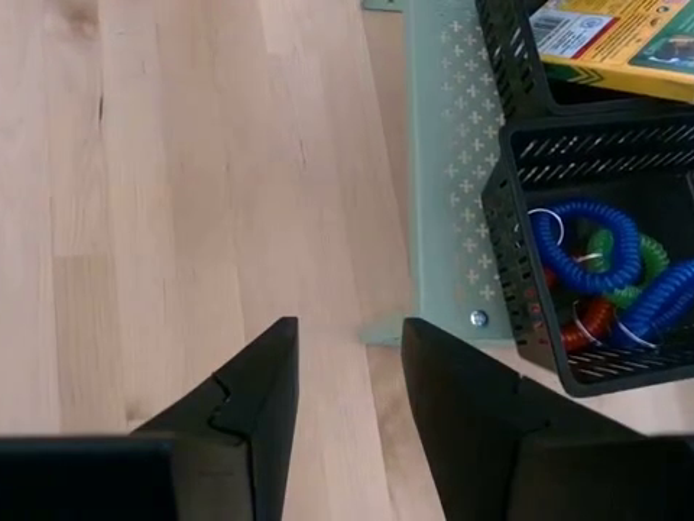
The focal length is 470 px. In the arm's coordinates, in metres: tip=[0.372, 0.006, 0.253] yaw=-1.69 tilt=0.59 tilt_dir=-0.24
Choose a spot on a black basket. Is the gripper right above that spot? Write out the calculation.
Black basket: pixel (639, 164)
Going straight down, the gripper lands at: (297, 359)
Gap right in the image: about 0.170 m
Gap up in the image: about 0.099 m
Image right, in the arm's axes = (cos(yaw), sin(yaw)) = (cos(-1.69), sin(-1.69)) = (-0.119, -0.993)
Image up, in the arm's axes = (-sin(yaw), cos(yaw)) = (0.993, -0.119)
Move = gap right * image right + gap up * image up = 0.170 * (-0.119, -0.993) + 0.099 * (0.993, -0.119) = (0.078, -0.181) m
Goal = tip + move = (0.372, 0.006) + (0.078, -0.181) = (0.450, -0.175) m
Length of the move = sqrt(0.078^2 + (-0.181)^2) = 0.197 m
Lined up (within 0.02 m)? 0.197 >= 0.02, so no
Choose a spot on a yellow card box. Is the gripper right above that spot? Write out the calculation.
Yellow card box: pixel (671, 49)
Going straight down, the gripper lands at: (297, 359)
Gap right in the image: about 0.154 m
Gap up in the image: about 0.132 m
Image right, in the arm's axes = (cos(yaw), sin(yaw)) = (cos(-1.69), sin(-1.69)) = (-0.119, -0.993)
Image up, in the arm's axes = (-sin(yaw), cos(yaw)) = (0.993, -0.119)
Move = gap right * image right + gap up * image up = 0.154 * (-0.119, -0.993) + 0.132 * (0.993, -0.119) = (0.113, -0.169) m
Goal = tip + move = (0.372, 0.006) + (0.113, -0.169) = (0.485, -0.163) m
Length of the move = sqrt(0.113^2 + (-0.169)^2) = 0.203 m
Lined up (within 0.02 m)? 0.203 >= 0.02, so no
